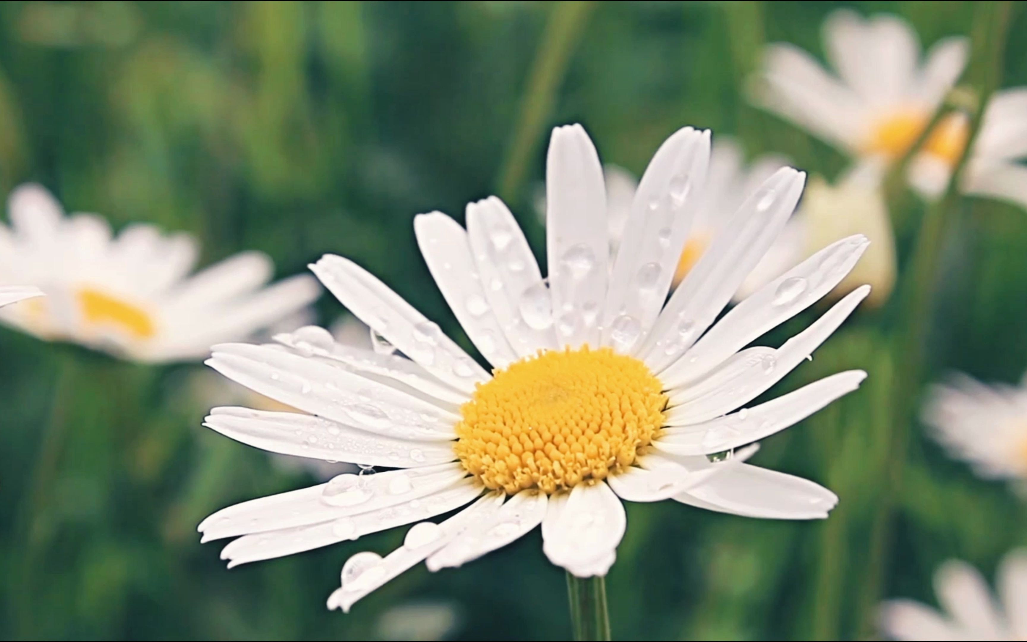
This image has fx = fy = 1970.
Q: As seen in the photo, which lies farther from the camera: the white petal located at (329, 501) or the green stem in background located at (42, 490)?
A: the green stem in background
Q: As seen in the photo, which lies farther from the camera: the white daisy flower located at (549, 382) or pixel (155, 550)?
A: pixel (155, 550)
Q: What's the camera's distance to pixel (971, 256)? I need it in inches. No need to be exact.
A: That's 11 in.
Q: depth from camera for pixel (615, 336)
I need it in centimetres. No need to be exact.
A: About 16 cm.
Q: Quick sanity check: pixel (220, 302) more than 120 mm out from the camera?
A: Yes
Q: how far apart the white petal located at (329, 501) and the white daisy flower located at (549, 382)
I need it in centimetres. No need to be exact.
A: Estimated: 2 cm.
